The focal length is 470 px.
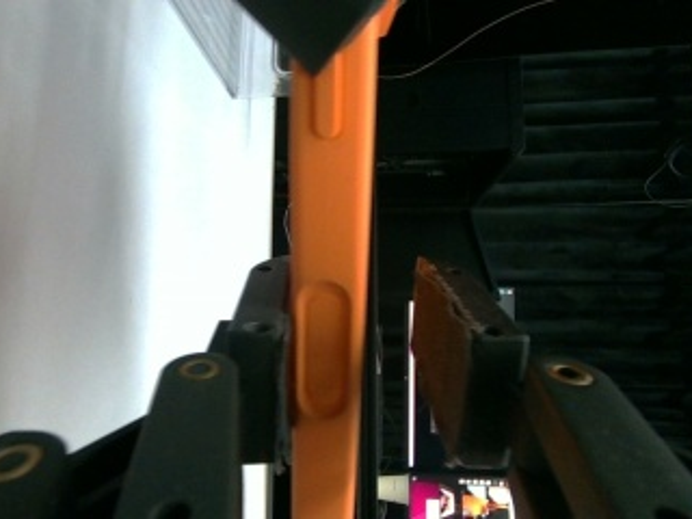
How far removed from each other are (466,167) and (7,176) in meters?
1.348

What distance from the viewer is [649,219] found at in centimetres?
199.7

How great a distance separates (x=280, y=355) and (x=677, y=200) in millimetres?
2348

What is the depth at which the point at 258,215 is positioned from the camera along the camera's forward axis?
456mm

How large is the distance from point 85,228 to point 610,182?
2213 mm

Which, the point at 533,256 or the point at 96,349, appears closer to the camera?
the point at 96,349

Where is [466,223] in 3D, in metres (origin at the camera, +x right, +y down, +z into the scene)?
(0.344, -0.104, 1.394)

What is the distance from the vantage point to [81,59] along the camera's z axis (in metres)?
0.176

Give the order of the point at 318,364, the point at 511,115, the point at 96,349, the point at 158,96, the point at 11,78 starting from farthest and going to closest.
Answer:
the point at 511,115, the point at 158,96, the point at 96,349, the point at 11,78, the point at 318,364

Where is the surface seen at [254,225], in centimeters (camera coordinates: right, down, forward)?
(-8.7, -3.2, 43.8)

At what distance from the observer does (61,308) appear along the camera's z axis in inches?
6.43

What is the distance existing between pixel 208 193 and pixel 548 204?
1.950m

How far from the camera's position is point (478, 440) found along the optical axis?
80mm

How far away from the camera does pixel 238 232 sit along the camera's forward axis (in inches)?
15.39

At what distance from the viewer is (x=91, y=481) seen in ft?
0.191

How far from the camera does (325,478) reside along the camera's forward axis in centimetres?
8.2

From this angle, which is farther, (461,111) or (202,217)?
(461,111)

